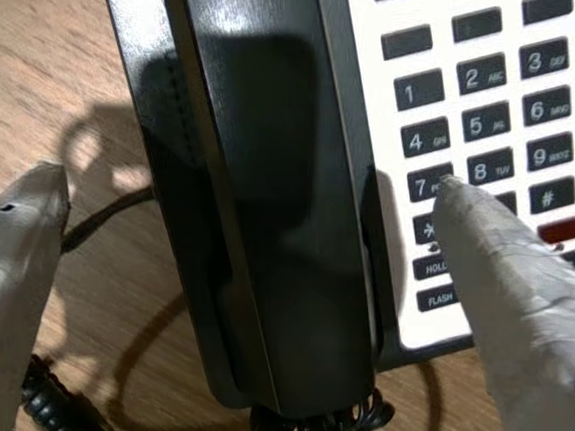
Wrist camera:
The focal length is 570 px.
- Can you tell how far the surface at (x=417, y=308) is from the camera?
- About 204 millimeters.
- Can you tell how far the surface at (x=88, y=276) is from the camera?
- About 224 millimeters.
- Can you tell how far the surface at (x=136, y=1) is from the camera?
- About 155 millimeters.
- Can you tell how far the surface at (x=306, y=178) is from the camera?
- About 155 millimeters.
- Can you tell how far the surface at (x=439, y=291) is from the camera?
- About 203 millimeters.
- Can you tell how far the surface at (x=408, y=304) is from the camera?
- About 203 millimeters.
